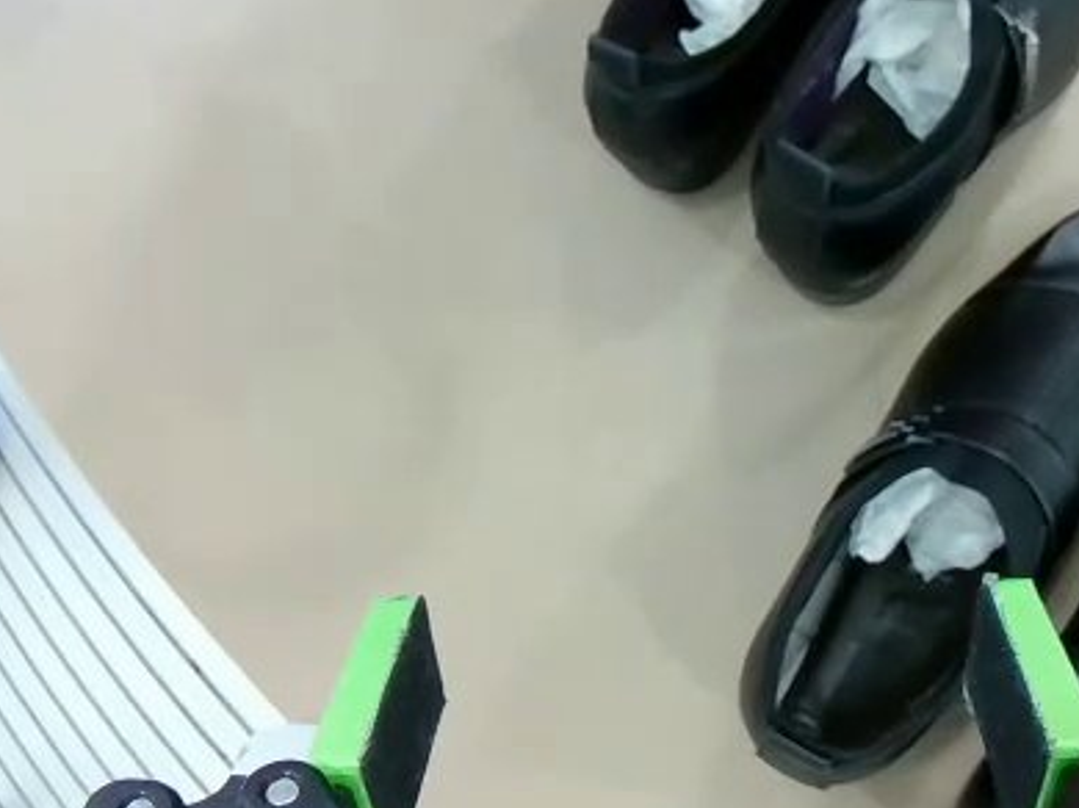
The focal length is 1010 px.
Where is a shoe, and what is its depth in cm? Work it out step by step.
Location: (1016, 413)
Edge pixels: (883, 427), (1063, 546)
Size in pixels = √((1063 − 883)² + (546 − 427)²) = 216 px
Real size ≈ 7.4 cm
Distance from the camera = focal length × real size / size in pixels = 1010 × 7.4 / 216 = 34.6 cm
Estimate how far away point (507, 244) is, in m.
0.476
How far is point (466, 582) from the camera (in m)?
0.433
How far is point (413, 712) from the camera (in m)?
0.122
